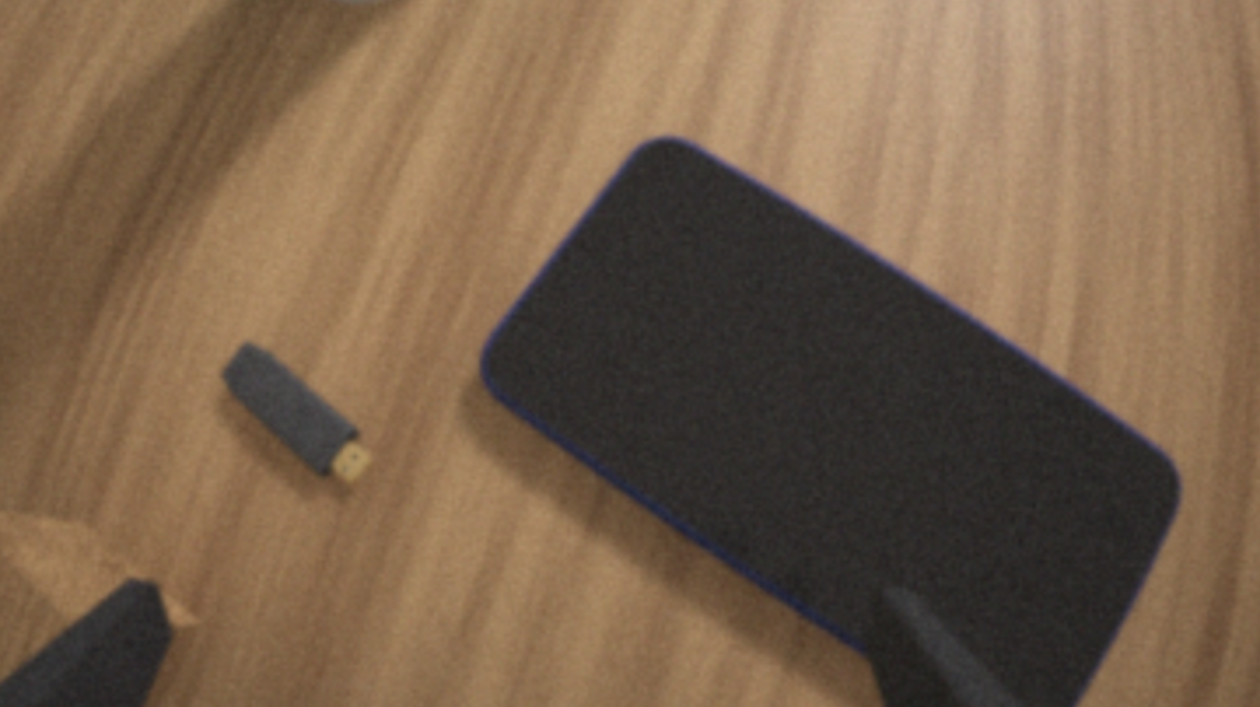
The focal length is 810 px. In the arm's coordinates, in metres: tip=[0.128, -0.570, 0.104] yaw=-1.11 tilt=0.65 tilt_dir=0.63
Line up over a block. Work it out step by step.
Block: pixel (19, 607)
Spot straight below the gripper: (568, 606)
Error right in the image ≈ -0.110 m
Error up in the image ≈ -0.009 m
Image right, in the arm's axes = (cos(yaw), sin(yaw)) = (cos(-1.11), sin(-1.11)) = (0.445, -0.896)
Image up, in the arm's axes = (-sin(yaw), cos(yaw)) = (0.896, 0.445)
Move = error right * image right + error up * image up = -0.110 * (0.445, -0.896) + (-0.009) * (0.896, 0.445) = (-0.057, 0.095) m
New position = tip + move = (0.128, -0.570) + (-0.057, 0.095) = (0.071, -0.475) m
Length of the move = sqrt((-0.057)^2 + 0.095^2) = 0.111 m
Already lined up (within 0.02 m)? 0.111 >= 0.02, so no
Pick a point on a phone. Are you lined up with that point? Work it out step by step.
Phone: pixel (834, 425)
Spot straight below the gripper: (568, 606)
Error right in the image ≈ 0.059 m
Error up in the image ≈ 0.038 m
Image right, in the arm's axes = (cos(yaw), sin(yaw)) = (cos(-1.11), sin(-1.11)) = (0.445, -0.896)
Image up, in the arm's axes = (-sin(yaw), cos(yaw)) = (0.896, 0.445)
Move = error right * image right + error up * image up = 0.059 * (0.445, -0.896) + 0.038 * (0.896, 0.445) = (0.060, -0.036) m
New position = tip + move = (0.128, -0.570) + (0.060, -0.036) = (0.188, -0.606) m
Length of the move = sqrt(0.060^2 + (-0.036)^2) = 0.070 m
Lined up (within 0.02 m)? 0.070 >= 0.02, so no
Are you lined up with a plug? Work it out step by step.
Plug: pixel (295, 414)
Spot straight below the gripper: (568, 606)
Error right in the image ≈ -0.065 m
Error up in the image ≈ 0.043 m
Image right, in the arm's axes = (cos(yaw), sin(yaw)) = (cos(-1.11), sin(-1.11)) = (0.445, -0.896)
Image up, in the arm's axes = (-sin(yaw), cos(yaw)) = (0.896, 0.445)
Move = error right * image right + error up * image up = -0.065 * (0.445, -0.896) + 0.043 * (0.896, 0.445) = (0.010, 0.077) m
New position = tip + move = (0.128, -0.570) + (0.010, 0.077) = (0.138, -0.493) m
Length of the move = sqrt(0.010^2 + 0.077^2) = 0.078 m
Lined up (within 0.02 m)? 0.078 >= 0.02, so no
